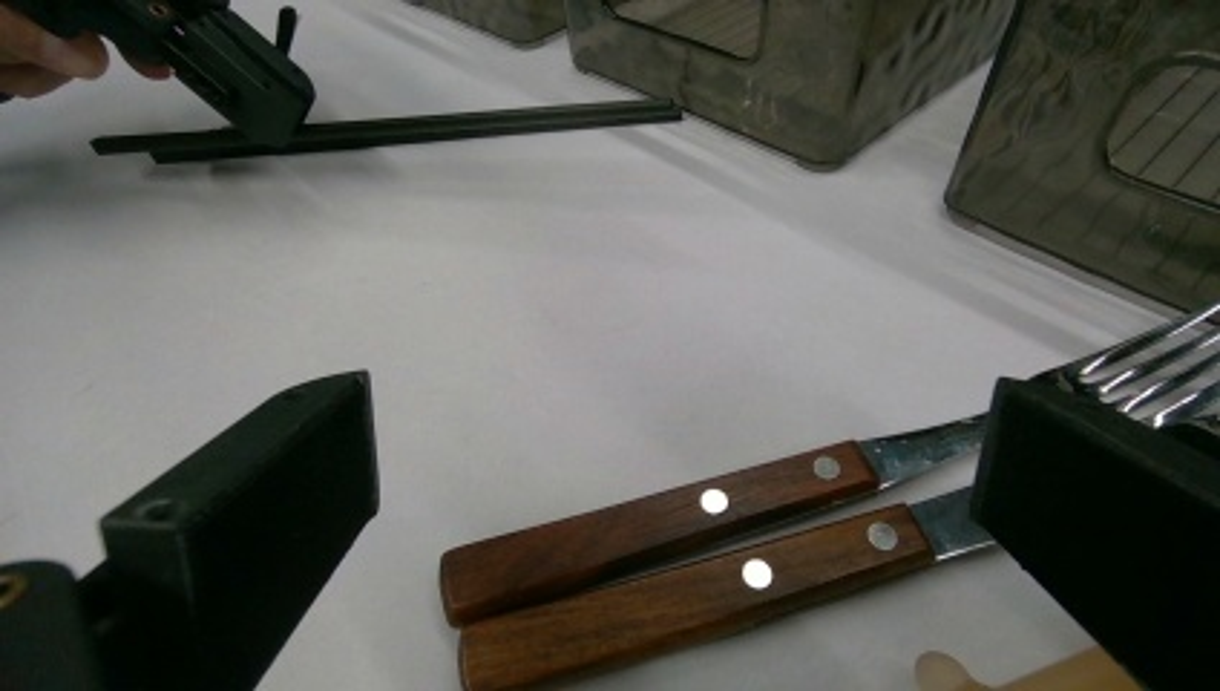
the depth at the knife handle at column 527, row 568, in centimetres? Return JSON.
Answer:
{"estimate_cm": 12.9}
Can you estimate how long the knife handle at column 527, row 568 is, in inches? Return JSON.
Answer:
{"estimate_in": 3.8}
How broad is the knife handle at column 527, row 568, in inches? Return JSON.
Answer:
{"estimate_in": 0.5}
